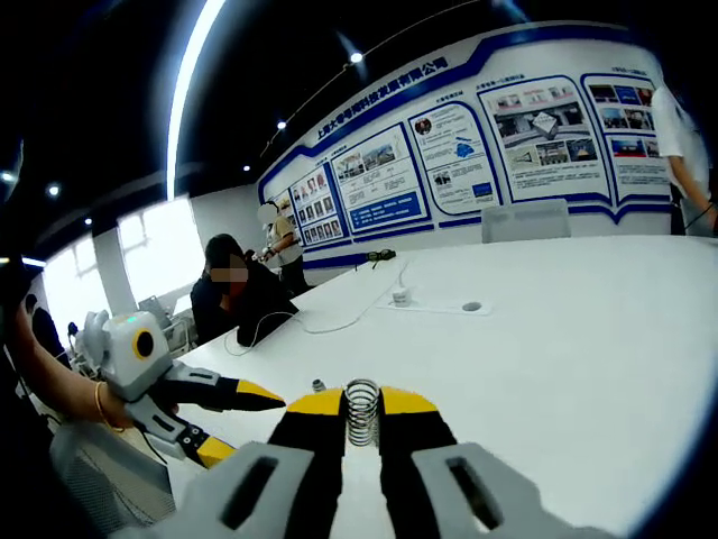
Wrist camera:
Which lies at a shorter distance from the camera: the spot at pixel [530, 264] or the spot at pixel [481, 203]?
1. the spot at pixel [530, 264]
2. the spot at pixel [481, 203]

1. the spot at pixel [530, 264]

Quick one: depth of the spot at pixel [334, 261]?
1. 3.65 m
2. 2.09 m

1. 3.65 m

Depth to the spot at pixel [346, 348], please.
1. 0.21 m
2. 0.94 m
3. 0.44 m

3. 0.44 m

